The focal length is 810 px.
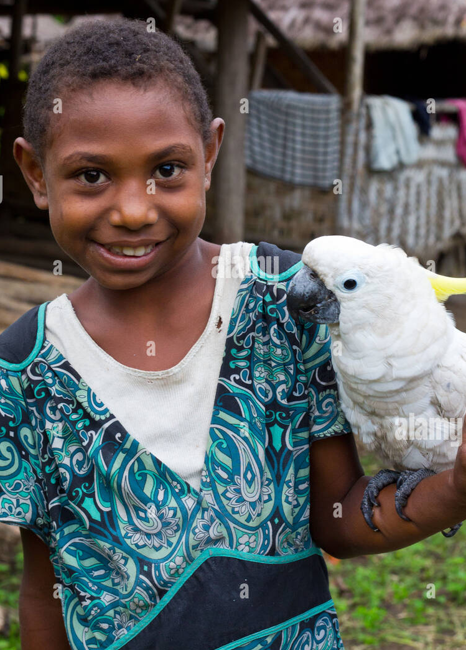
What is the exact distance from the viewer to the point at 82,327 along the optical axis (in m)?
1.53

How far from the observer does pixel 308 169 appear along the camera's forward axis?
7.19 metres

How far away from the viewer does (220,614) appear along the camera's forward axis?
1.43m

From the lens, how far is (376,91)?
1304cm

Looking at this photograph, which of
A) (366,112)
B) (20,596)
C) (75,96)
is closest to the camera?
(75,96)

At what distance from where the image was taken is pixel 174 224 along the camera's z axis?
1410mm

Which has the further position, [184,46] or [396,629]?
[396,629]

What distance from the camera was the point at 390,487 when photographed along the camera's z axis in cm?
160

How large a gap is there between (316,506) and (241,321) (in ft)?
1.32

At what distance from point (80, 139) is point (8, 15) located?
871cm

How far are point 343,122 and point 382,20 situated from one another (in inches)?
191

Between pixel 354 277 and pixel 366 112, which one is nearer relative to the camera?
pixel 354 277

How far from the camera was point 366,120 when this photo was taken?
6838 millimetres

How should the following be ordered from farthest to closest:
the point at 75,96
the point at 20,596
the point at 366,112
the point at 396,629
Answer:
the point at 366,112
the point at 396,629
the point at 20,596
the point at 75,96

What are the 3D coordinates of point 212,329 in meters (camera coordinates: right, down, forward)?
(-0.04, 0.01, 1.50)

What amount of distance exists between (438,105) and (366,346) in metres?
6.71

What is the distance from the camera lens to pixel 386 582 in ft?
12.9

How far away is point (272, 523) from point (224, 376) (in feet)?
0.92

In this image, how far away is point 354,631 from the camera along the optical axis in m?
3.55

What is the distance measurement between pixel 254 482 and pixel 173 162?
1.93ft

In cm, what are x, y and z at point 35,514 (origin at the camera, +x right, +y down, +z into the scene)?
(-37, 35, 152)

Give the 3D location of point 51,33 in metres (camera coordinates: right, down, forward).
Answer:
(-2.67, -4.28, 11.78)

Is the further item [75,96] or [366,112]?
[366,112]
